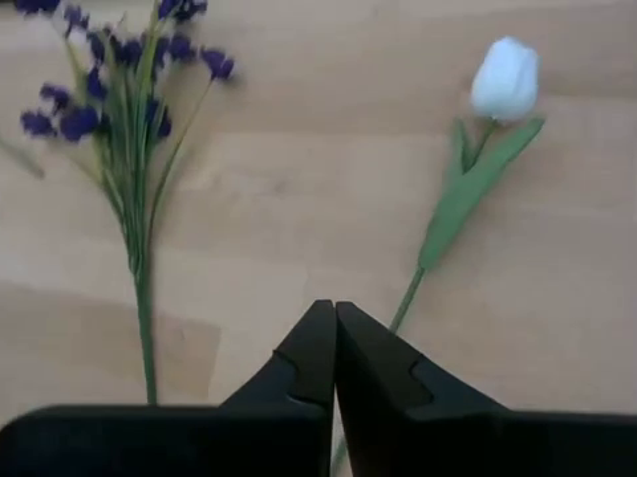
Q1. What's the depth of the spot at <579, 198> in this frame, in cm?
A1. Looks like 24.3 cm.

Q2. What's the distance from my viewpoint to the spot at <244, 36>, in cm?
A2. 34.9 cm or so.

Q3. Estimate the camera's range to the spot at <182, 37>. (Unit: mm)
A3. Estimated at 342 mm.

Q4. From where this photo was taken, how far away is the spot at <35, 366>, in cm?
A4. The spot at <35, 366> sits about 30.4 cm away.

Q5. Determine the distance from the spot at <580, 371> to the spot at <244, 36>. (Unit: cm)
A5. It comes to 32.9 cm.

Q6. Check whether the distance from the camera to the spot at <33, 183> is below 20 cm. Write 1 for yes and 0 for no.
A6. 0

